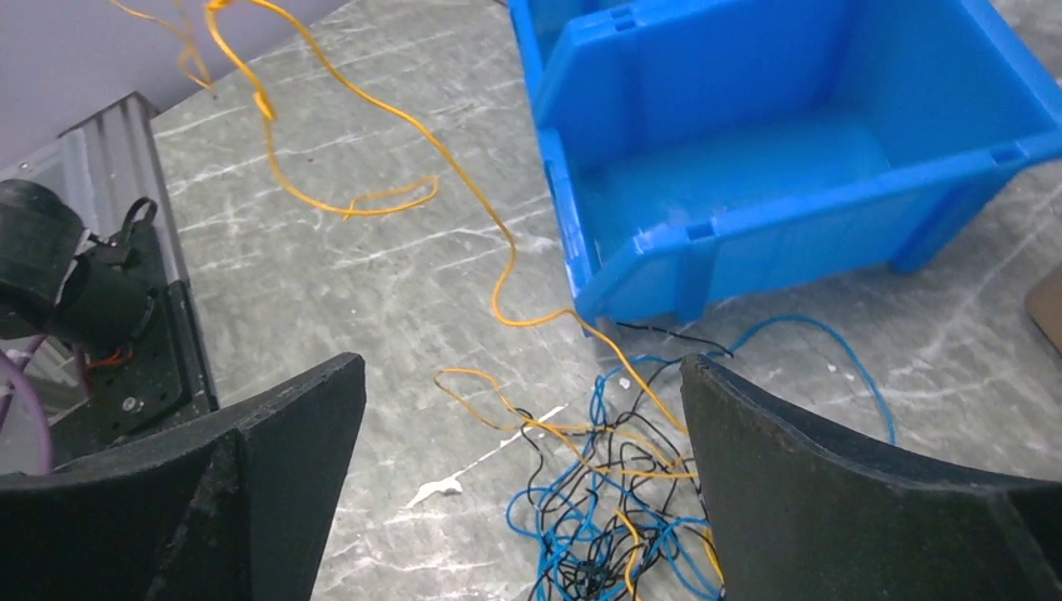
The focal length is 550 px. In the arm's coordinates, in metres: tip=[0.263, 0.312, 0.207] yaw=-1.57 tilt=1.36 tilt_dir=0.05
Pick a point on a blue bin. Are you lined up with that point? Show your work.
Blue bin: pixel (783, 138)
Where the gripper would land if lowered vertically: (602, 481)
Offset right in the picture ≈ 0.141 m
Offset up in the picture ≈ 0.227 m
Picture right, in the arm's axes = (cos(yaw), sin(yaw)) = (cos(-1.57), sin(-1.57)) = (0.001, -1.000)
Picture up, in the arm's axes = (-sin(yaw), cos(yaw)) = (1.000, 0.001)
Move = offset right × picture right + offset up × picture up = 0.141 × (0.001, -1.000) + 0.227 × (1.000, 0.001) = (0.227, -0.141) m
Goal = tip + move = (0.263, 0.312) + (0.227, -0.141) = (0.490, 0.171) m
Distance to move = √(0.227² + (-0.141)²) = 0.267 m
Lined up (within 0.02 m)? 0.267 ≥ 0.02, so no
